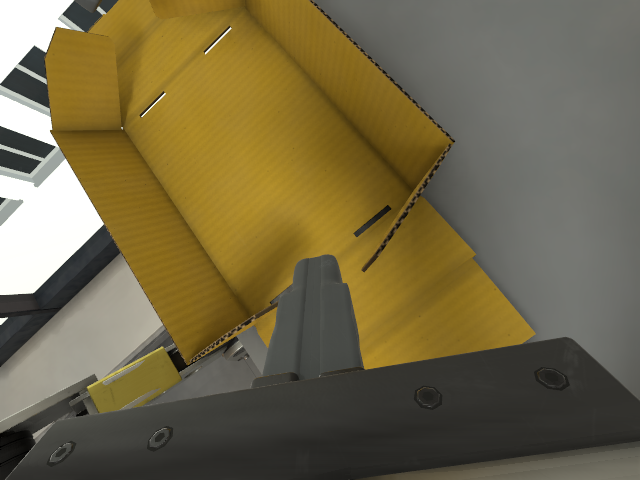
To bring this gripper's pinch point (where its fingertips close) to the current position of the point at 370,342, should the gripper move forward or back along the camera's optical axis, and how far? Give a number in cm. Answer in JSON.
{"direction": "forward", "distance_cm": 9.3}

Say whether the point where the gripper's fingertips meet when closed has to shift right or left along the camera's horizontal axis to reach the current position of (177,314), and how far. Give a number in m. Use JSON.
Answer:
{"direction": "left", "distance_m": 0.112}

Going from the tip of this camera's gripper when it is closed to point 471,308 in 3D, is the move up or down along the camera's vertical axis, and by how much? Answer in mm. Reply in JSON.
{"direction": "down", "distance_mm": 34}

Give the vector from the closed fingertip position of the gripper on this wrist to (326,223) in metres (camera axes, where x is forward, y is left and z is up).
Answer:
(0.111, -0.006, 0.031)

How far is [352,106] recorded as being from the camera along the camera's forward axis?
0.25 meters

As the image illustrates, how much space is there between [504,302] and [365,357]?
0.11 meters

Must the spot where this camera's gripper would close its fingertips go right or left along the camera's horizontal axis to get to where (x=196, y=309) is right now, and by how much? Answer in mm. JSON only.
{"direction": "left", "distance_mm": 101}

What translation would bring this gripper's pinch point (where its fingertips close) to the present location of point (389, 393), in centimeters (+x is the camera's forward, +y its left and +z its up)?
(-9.6, -1.3, -1.1)

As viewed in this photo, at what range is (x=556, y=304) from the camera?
0.22 m

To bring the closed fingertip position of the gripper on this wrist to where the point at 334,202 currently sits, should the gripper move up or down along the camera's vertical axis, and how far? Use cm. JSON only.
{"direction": "up", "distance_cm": 4.9}

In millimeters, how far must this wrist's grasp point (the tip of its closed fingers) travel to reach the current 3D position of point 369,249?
108

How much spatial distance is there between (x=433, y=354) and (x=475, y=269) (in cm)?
7.2

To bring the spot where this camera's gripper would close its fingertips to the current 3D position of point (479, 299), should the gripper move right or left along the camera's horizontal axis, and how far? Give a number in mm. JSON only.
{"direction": "right", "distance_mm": 119}

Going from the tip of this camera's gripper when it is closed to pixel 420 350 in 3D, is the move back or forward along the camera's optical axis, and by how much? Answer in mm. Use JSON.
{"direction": "forward", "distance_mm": 83}

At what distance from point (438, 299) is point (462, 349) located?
0.04 m

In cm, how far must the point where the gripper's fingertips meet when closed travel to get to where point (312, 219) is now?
12.0

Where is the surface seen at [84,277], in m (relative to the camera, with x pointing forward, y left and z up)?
(1.062, 0.816, -0.130)

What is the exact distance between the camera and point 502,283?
22.9cm

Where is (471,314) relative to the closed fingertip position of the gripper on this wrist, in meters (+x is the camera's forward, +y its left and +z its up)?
(0.077, -0.113, -0.039)

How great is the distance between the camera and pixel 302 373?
3.25 inches
